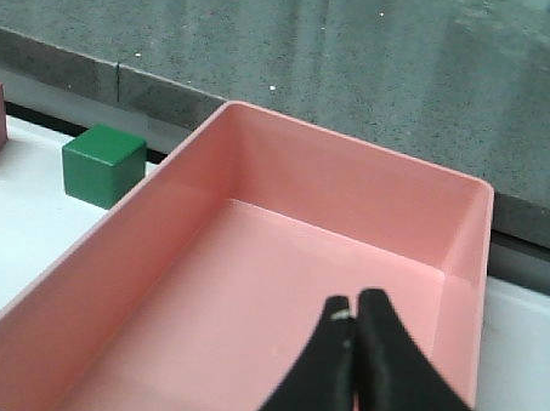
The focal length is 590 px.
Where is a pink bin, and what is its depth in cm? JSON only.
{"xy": [130, 361], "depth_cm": 39.1}
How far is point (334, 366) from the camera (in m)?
0.09
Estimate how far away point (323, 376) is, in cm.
8.3
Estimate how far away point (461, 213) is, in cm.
50.4
